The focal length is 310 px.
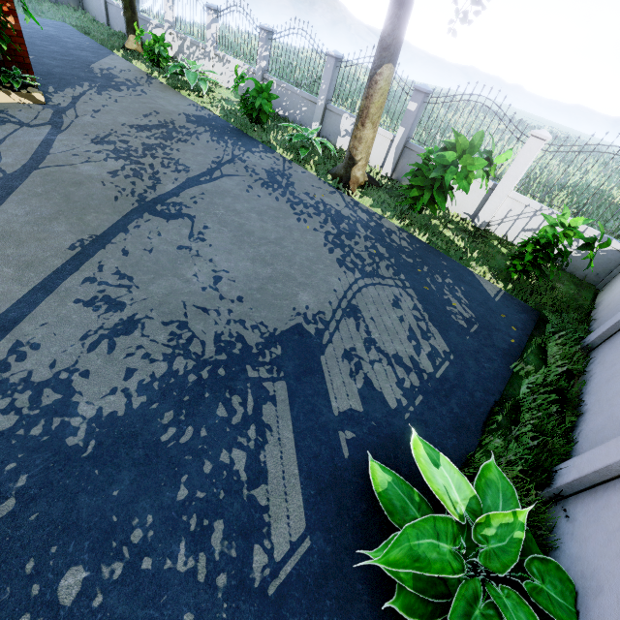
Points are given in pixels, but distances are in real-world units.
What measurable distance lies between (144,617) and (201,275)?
3650 millimetres

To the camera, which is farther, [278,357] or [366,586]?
[278,357]

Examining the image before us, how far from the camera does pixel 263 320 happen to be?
428 cm

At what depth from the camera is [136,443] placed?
2.80 m

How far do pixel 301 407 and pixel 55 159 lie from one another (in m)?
6.70

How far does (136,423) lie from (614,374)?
19.3 ft

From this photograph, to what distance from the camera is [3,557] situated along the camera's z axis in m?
2.10

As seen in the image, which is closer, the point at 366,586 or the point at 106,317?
the point at 366,586

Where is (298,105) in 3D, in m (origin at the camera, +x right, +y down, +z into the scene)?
(-0.41, -7.50, 11.35)

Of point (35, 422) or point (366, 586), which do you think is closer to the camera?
point (366, 586)

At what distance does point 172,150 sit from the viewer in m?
7.60

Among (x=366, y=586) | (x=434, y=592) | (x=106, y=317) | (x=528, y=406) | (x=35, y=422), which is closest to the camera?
(x=434, y=592)

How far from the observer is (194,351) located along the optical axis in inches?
144

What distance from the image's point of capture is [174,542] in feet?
7.79

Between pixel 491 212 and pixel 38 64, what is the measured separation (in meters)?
14.5

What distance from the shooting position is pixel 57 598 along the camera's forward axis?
6.67 feet

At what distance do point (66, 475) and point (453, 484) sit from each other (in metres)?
3.18

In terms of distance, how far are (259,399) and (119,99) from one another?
10.7 meters

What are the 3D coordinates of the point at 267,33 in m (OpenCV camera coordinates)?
(-1.50, -9.85, 11.04)

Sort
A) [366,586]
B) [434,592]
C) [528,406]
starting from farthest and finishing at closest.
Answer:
[528,406] → [366,586] → [434,592]

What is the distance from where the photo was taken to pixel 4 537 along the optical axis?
2172 mm

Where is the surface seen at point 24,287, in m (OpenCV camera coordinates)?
(-3.40, -0.27, 3.70)

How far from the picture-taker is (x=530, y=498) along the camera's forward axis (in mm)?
3104
